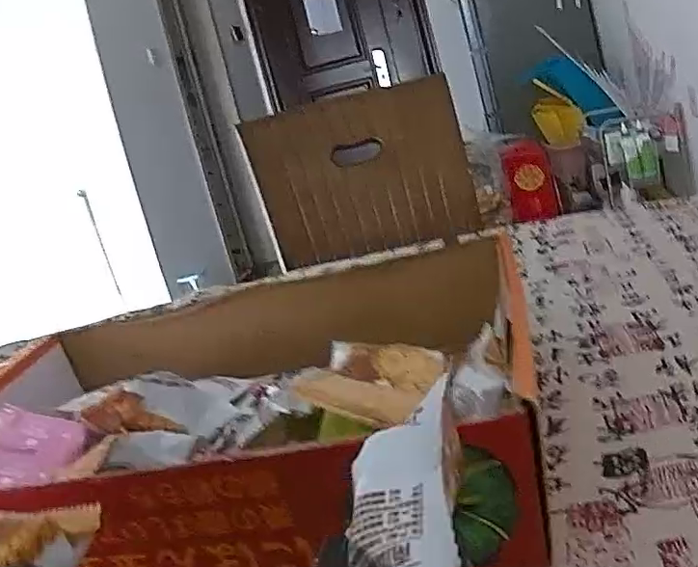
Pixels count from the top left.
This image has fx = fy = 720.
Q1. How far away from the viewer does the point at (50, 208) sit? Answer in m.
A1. 2.93 m

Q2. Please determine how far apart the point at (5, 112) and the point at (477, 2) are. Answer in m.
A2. 2.07 m

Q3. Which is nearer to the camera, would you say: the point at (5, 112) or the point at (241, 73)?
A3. The point at (5, 112)

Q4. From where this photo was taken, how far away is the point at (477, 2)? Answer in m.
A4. 2.90 m

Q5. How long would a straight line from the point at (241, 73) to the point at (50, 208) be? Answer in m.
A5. 1.91 m

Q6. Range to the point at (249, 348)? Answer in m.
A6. 0.47 m

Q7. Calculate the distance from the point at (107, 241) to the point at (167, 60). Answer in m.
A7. 1.07 m

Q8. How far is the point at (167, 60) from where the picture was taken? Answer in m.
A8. 3.44 m

